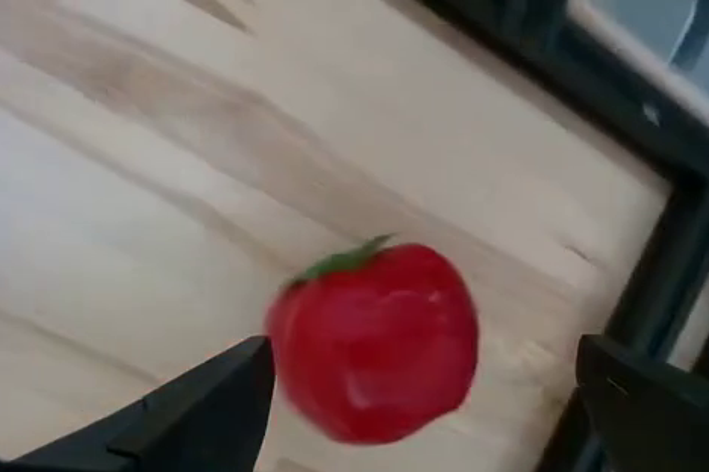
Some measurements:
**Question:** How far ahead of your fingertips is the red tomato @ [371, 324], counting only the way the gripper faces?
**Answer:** The red tomato @ [371, 324]: 0.028 meters.

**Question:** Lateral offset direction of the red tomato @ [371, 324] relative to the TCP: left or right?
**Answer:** Left!

